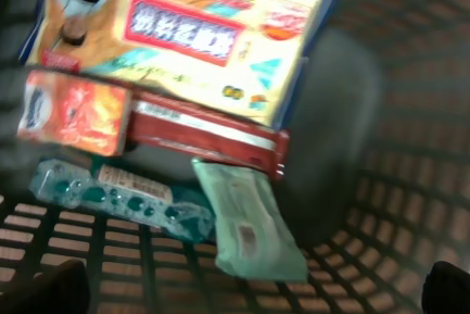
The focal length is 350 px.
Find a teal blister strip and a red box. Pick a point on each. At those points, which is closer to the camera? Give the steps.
Teal blister strip: pixel (116, 196), depth ≈ 28.0 cm
Red box: pixel (214, 139), depth ≈ 33.3 cm
Depths: 28.0 < 33.3
Answer: teal blister strip
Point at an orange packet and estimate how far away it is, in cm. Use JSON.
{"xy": [73, 118], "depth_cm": 27.9}
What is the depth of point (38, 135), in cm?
27.4
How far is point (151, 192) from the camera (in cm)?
29.2
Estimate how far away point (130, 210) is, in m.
0.28
